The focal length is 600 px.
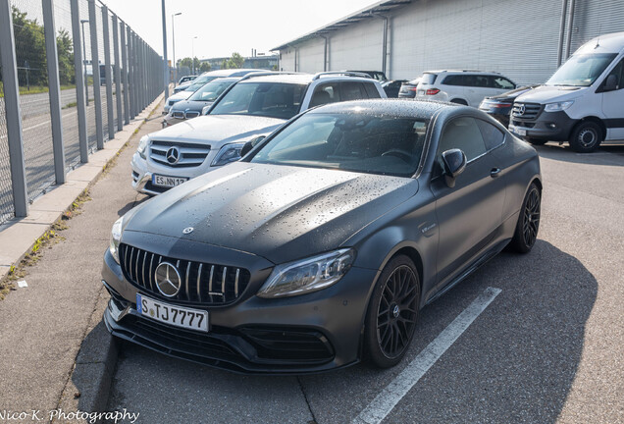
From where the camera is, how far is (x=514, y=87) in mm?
21672

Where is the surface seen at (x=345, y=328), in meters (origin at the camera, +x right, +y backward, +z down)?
(0.18, -3.14, 0.61)

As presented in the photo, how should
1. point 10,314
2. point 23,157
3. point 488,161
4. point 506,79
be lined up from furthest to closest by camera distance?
point 506,79, point 23,157, point 488,161, point 10,314

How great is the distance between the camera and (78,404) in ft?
9.70

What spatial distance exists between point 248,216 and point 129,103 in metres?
16.8

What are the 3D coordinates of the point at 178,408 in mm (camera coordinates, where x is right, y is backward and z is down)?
(-690, -3107, 1014)

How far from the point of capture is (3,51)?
616cm

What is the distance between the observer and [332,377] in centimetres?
344

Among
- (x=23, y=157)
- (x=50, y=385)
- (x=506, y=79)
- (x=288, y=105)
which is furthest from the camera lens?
(x=506, y=79)

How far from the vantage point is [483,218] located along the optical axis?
15.3ft

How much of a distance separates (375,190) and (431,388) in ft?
4.04

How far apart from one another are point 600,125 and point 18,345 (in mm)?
13647

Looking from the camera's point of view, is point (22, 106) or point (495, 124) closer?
point (495, 124)

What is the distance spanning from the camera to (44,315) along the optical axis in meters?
4.02

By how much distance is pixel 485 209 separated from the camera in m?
4.70

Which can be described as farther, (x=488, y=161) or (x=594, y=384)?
(x=488, y=161)

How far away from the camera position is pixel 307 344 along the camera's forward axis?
3.12m

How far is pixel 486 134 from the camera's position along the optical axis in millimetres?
5156

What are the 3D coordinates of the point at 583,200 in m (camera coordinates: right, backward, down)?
(3.77, -8.38, -0.16)

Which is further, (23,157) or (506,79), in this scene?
(506,79)

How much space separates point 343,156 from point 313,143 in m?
0.41

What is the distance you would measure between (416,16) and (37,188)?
101 feet

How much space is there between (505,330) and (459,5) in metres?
28.7
